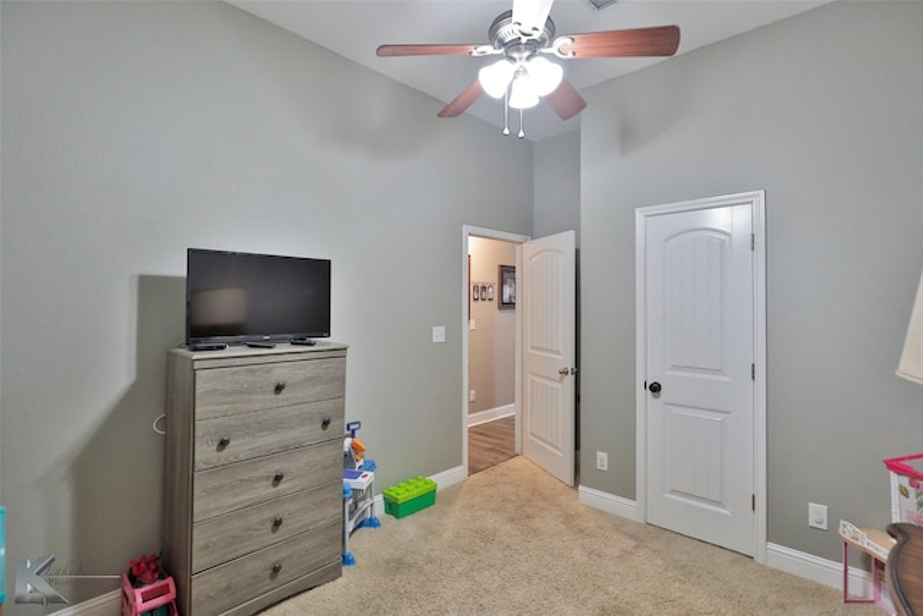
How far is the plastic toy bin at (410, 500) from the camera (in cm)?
302.7
